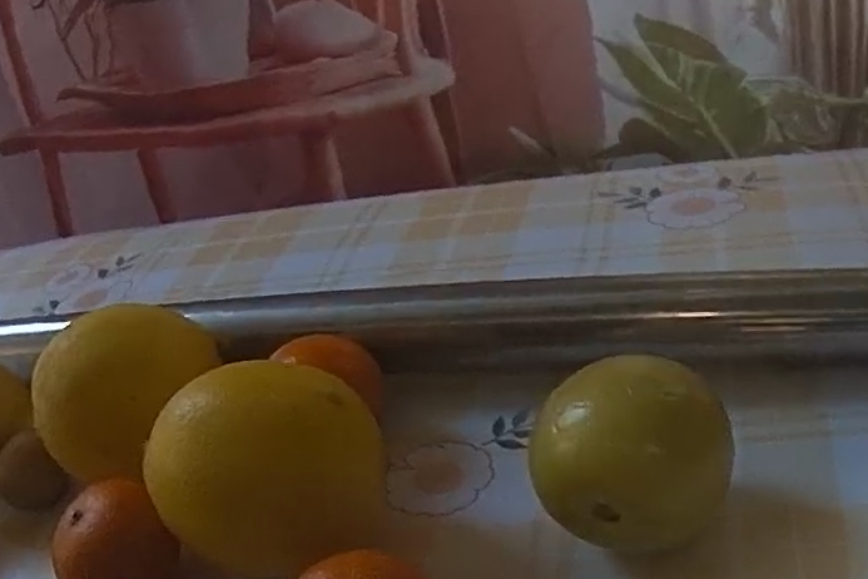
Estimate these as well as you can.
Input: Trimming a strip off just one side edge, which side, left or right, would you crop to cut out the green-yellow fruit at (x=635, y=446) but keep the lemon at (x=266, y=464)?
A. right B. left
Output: A.
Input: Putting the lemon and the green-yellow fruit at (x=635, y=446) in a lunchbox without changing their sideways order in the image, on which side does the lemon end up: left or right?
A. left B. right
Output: A.
